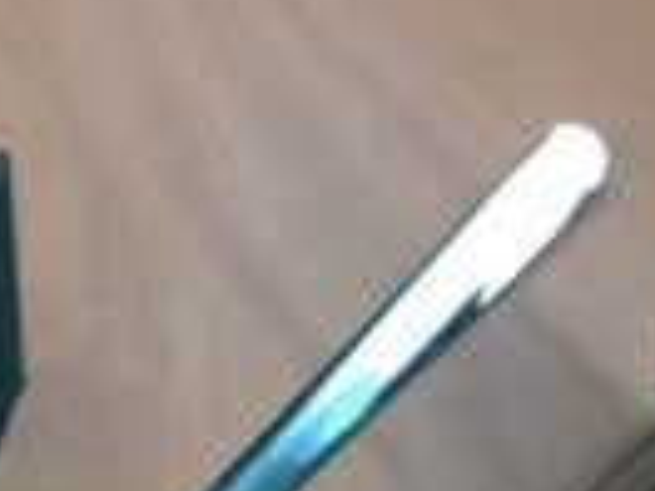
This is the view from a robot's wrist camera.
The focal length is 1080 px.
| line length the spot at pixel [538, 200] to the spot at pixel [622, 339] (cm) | 2.2 |
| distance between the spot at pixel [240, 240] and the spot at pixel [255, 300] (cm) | 0.9 |
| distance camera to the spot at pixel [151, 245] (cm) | 15.4 |
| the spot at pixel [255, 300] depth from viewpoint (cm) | 14.9 |
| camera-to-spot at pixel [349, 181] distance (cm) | 15.5 |
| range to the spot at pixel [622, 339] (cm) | 14.2 |
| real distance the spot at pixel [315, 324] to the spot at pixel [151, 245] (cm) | 2.7 |
